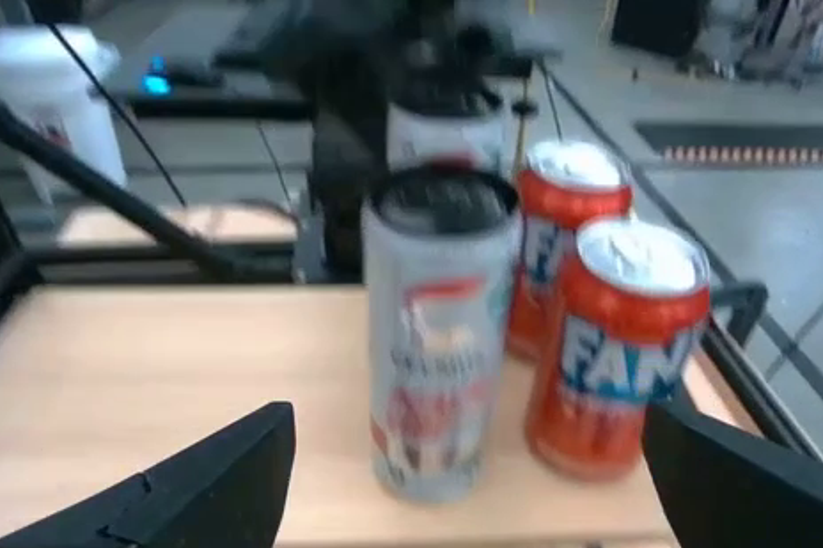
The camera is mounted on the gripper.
**Question:** Which way would a fan aimed from the silver can seen at <435, 337> at the orange can seen at <621, 355> push the air, left or right as seen by the camera?
**Answer:** right

**Question:** Suppose a hand passes sideways just in front of the lens, blocking the orange can seen at <621, 355> later than the silver can seen at <435, 337>. From which side, right or left, did it enter?
**Answer:** left

